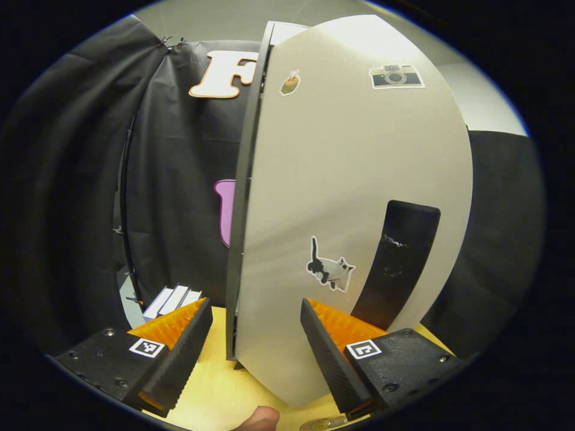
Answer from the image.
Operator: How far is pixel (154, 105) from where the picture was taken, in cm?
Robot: 44.3
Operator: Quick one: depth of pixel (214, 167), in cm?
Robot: 56.3
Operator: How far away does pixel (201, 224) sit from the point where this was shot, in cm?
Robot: 59.1
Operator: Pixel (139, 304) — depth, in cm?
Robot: 51.4
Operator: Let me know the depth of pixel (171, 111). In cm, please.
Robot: 48.3
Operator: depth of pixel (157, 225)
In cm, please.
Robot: 53.7
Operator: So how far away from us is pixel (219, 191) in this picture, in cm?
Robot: 58.1
